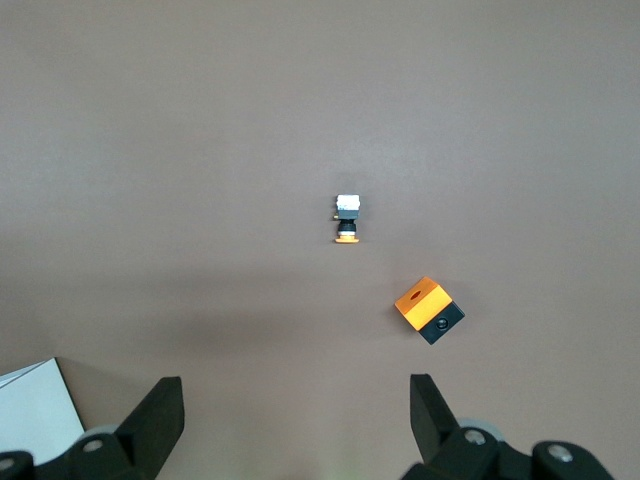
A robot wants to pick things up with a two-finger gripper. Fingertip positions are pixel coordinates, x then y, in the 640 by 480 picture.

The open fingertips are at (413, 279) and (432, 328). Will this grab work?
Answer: No

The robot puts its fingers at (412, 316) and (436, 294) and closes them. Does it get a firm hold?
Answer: No

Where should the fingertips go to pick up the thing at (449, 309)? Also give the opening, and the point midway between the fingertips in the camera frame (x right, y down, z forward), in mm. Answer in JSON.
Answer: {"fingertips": [[408, 329], [450, 291]], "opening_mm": 90, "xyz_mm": [170, 110, 615]}

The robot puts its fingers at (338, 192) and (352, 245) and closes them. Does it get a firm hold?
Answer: Yes

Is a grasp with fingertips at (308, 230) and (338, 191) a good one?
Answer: No

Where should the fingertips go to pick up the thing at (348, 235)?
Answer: [[331, 218], [362, 218]]

